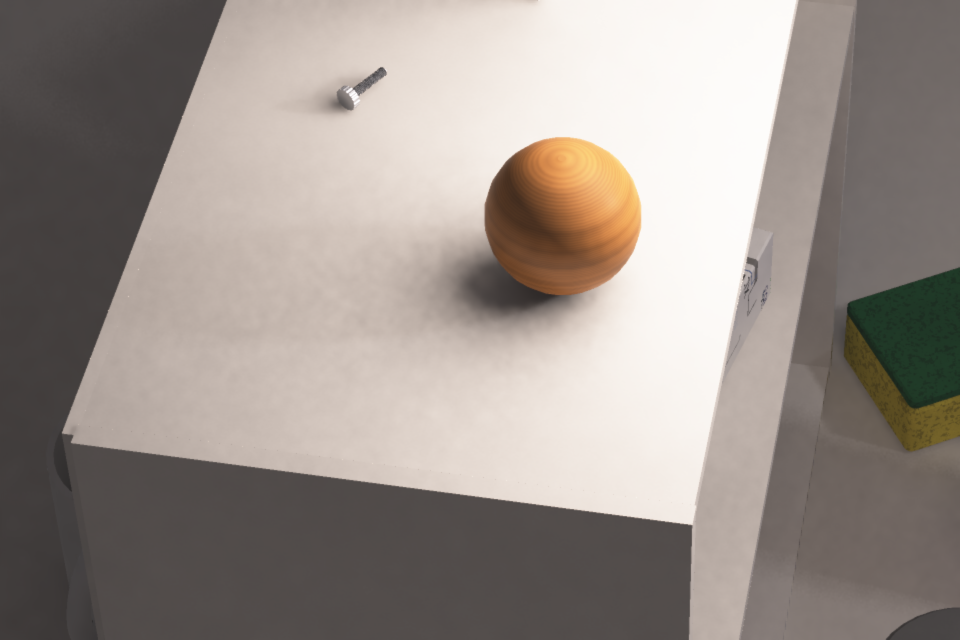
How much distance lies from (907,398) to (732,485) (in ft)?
0.950

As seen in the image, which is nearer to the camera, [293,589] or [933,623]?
[293,589]

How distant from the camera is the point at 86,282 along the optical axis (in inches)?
59.60

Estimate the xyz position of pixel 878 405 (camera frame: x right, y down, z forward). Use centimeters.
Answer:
(17.3, 3.7, 144.2)

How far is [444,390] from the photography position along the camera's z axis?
88.5 cm

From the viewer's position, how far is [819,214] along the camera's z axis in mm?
1390

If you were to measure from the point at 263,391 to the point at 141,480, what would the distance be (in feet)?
0.132

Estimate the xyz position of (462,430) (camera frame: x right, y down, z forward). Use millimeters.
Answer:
(-5, 29, 875)

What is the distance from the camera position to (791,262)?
47.55 inches

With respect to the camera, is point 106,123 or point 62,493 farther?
point 106,123

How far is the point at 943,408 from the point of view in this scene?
4.636 feet

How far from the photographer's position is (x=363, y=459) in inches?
34.20

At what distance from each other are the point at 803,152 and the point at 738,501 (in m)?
0.176

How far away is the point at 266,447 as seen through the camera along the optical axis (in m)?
0.873

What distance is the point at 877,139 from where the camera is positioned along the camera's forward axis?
5.136 feet

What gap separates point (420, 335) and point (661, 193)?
86 millimetres
